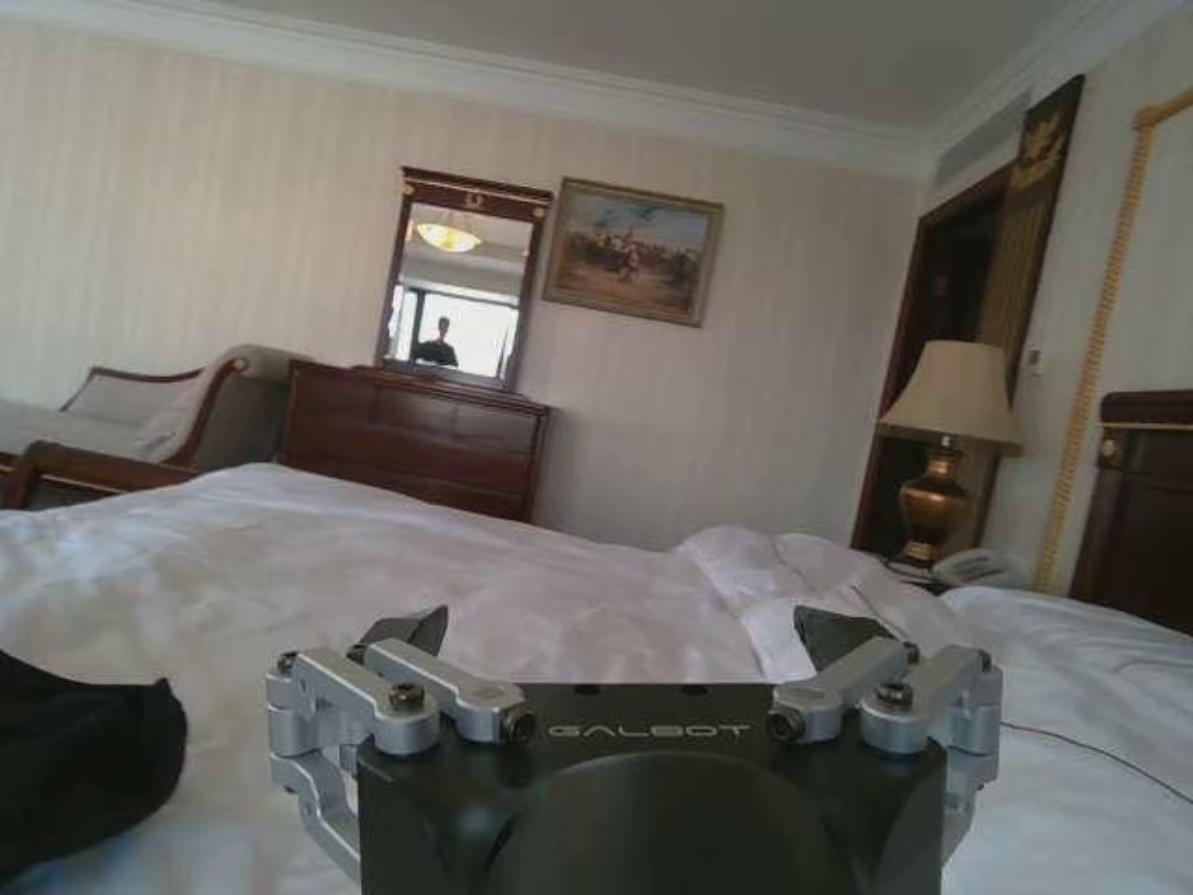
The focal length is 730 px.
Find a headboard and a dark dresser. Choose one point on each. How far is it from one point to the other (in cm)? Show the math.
Headboard: pixel (1138, 545), depth ≈ 167.8 cm
Dark dresser: pixel (420, 437), depth ≈ 318.0 cm
Gap across the image ≈ 202.5 cm
Depth gap = 318.0 − 167.8 = 150.2 cm
Distance = √(gap across the image² + depth gap²) = √(202.5² + 150.2²) = 252.1 cm
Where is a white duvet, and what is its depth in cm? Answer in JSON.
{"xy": [217, 573], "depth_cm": 90.5}
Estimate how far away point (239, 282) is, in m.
3.644
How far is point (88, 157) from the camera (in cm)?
361.7
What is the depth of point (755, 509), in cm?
362.8
